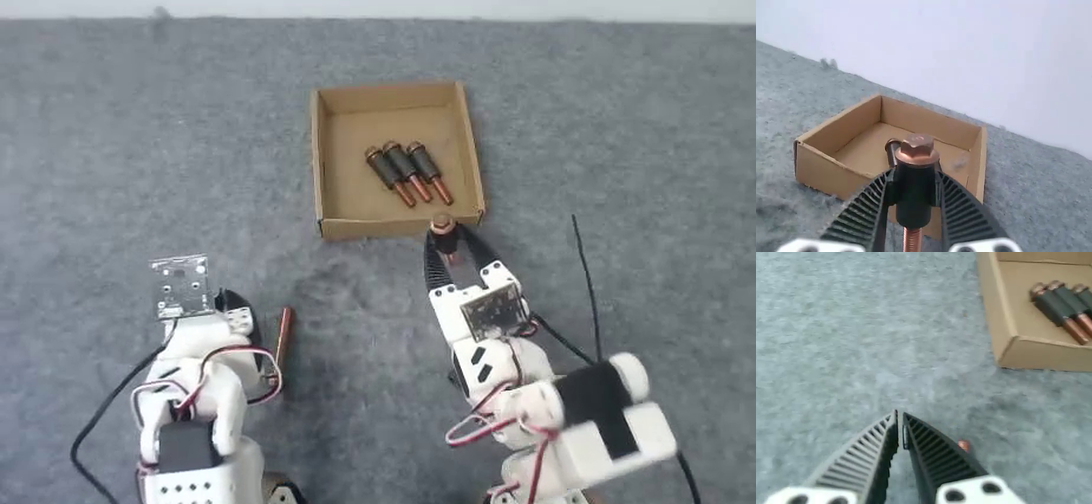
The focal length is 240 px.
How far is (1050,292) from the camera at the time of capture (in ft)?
0.738

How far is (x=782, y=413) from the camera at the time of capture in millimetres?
160

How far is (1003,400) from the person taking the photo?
18.4 cm

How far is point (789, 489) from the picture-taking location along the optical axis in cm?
7.1

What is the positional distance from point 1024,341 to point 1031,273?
134 millimetres

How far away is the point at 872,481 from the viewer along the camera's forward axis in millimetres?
79

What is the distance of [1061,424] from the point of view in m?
0.180

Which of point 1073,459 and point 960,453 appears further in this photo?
point 1073,459

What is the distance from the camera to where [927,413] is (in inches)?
6.82

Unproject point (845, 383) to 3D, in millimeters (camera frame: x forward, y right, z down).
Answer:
(176, -59, 4)

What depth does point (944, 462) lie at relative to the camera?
8.9cm

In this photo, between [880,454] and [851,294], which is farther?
[851,294]

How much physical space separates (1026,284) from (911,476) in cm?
21.9

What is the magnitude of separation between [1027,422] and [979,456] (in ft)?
0.152

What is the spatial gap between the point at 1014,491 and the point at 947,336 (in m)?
0.129

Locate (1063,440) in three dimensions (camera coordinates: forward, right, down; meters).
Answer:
(0.174, 0.102, 0.045)

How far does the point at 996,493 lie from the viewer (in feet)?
0.237

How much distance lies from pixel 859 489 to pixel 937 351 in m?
0.141

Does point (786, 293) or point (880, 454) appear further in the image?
point (786, 293)

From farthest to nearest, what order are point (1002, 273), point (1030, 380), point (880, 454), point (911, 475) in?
1. point (1002, 273)
2. point (1030, 380)
3. point (911, 475)
4. point (880, 454)

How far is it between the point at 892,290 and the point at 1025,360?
5.43 inches

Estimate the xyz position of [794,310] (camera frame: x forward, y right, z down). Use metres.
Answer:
(0.203, -0.111, -0.059)

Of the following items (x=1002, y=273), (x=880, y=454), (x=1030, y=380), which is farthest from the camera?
(x=1002, y=273)
